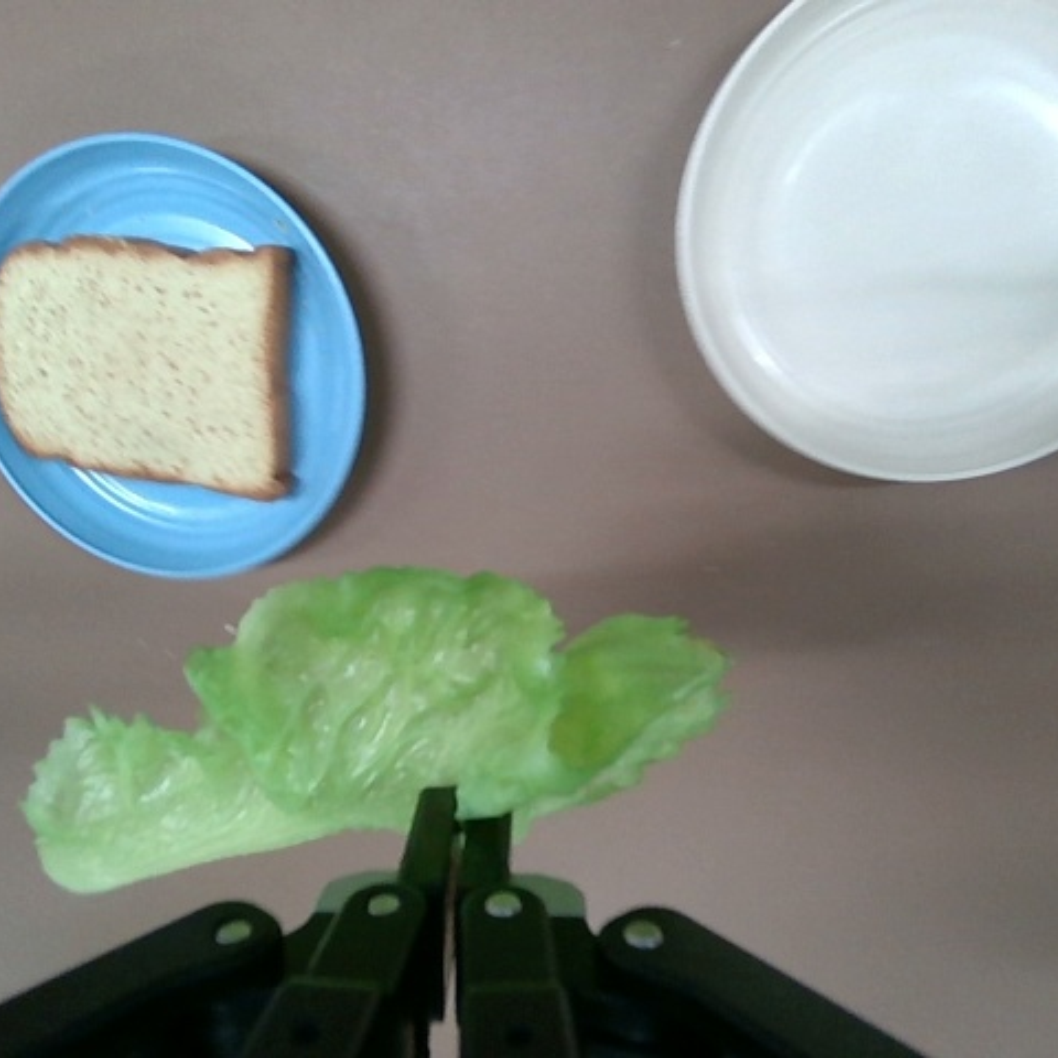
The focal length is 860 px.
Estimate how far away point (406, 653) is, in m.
0.157
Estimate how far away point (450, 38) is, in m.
0.352
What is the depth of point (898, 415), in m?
0.357
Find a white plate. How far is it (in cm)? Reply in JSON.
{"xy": [953, 208], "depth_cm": 33.5}
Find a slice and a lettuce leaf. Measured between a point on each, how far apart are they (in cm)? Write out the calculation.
Slice: pixel (135, 351), depth: about 38.6 cm
Lettuce leaf: pixel (366, 688), depth: about 15.6 cm
Offset across the image: about 18.5 cm
Depth offset = 38.6 - 15.6 = 23.0 cm
Total distance = sqrt(offset across the image^2 + depth offset^2) = sqrt(18.5^2 + 23.0^2) = 29.5 cm
